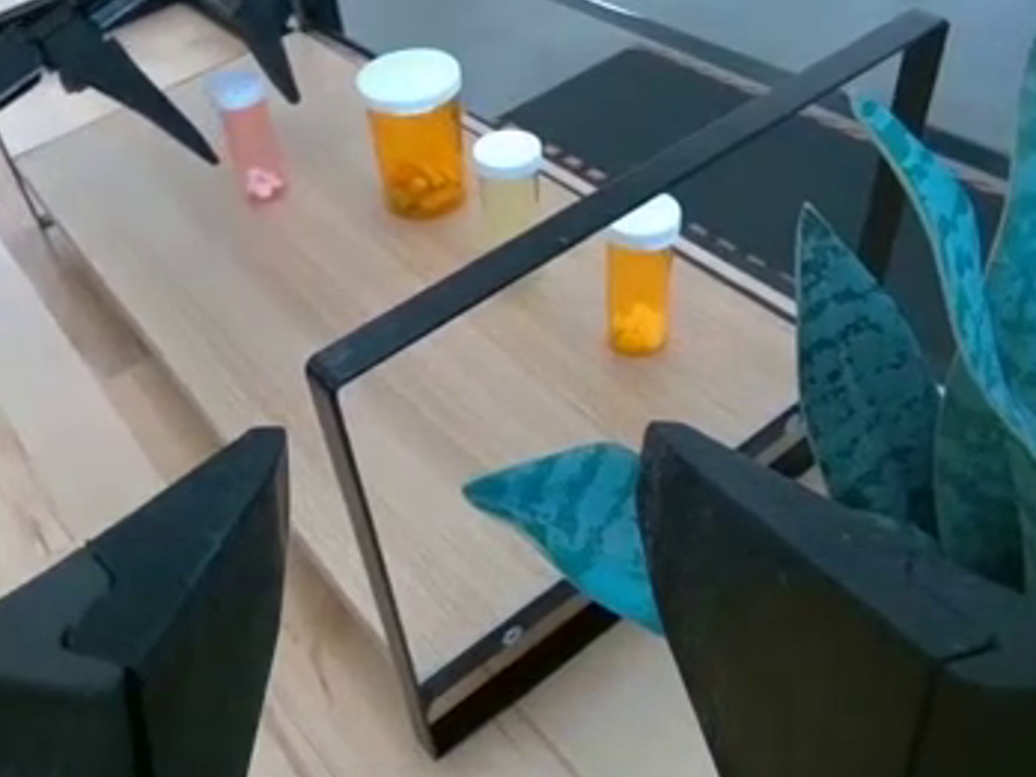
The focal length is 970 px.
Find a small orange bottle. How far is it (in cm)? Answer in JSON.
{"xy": [626, 263], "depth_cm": 34.8}
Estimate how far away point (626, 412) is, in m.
0.348
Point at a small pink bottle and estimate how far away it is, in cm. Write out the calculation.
Pixel: (236, 87)
Edges: (232, 72), (269, 201)
Apparent span = sqrt((269 - 232)^2 + (201 - 72)^2) = 134 px
True span ≈ 6.5 cm
Depth = focal length * true span / apparent span = 970 * 6.5 / 134 = 47.1 cm
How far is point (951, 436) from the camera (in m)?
0.193
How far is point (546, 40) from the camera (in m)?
2.453
